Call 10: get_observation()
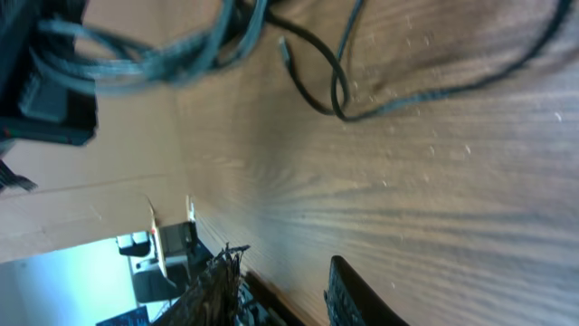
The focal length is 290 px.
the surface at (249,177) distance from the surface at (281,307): 19.8 cm.
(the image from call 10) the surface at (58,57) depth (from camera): 15.2 cm.
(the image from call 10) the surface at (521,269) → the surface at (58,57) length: 26.7 cm.
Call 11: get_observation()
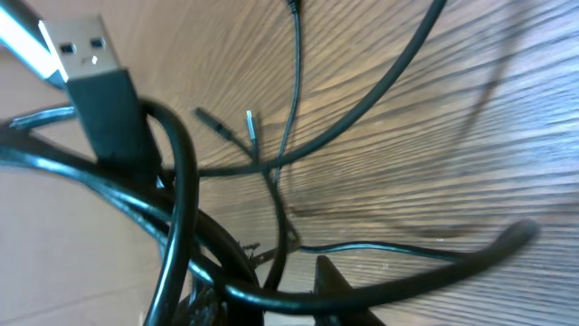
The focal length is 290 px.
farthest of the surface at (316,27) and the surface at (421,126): The surface at (316,27).
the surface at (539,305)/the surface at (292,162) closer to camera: The surface at (539,305).
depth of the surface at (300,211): 25.2 cm.
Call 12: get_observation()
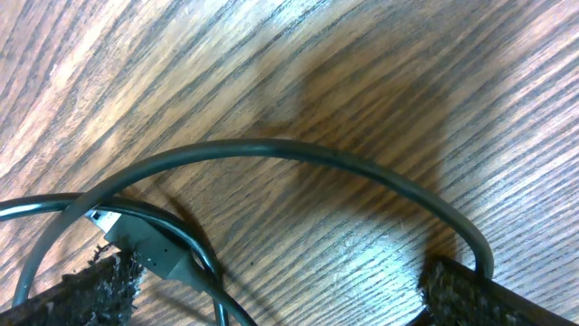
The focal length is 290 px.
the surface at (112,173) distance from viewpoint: 9.9 cm.
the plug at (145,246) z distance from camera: 10.2 cm.
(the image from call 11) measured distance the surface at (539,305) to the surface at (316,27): 21.1 cm.
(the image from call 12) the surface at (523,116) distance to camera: 7.6 cm.
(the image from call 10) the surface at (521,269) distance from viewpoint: 15.3 cm.
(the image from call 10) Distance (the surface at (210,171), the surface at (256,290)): 27.0 cm.
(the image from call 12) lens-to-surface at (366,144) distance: 8.4 cm.
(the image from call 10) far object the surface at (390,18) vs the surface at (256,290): The surface at (256,290).
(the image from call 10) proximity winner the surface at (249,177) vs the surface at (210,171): The surface at (249,177).
